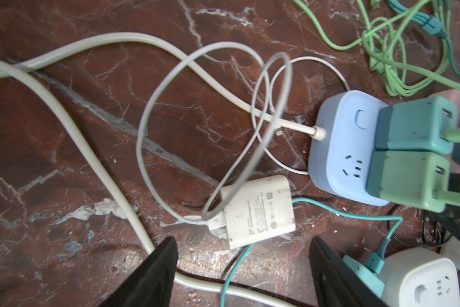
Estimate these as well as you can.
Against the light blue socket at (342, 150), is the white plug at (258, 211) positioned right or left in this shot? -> left
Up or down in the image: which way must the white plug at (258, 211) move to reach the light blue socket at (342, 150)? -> up
